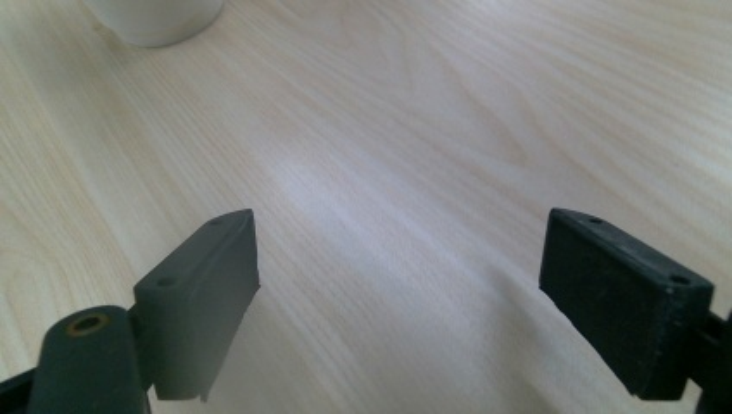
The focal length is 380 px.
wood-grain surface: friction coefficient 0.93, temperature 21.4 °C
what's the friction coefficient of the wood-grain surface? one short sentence The wood-grain surface has a friction coefficient of 0.93.
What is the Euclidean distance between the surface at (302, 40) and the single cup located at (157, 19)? 68 mm
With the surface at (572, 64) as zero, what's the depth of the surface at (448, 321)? -43 mm
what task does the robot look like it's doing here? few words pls Unclear, no obvious task under way
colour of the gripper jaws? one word Black
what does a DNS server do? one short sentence It translates domain names into IP addresses.
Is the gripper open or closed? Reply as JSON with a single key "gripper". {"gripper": "open"}
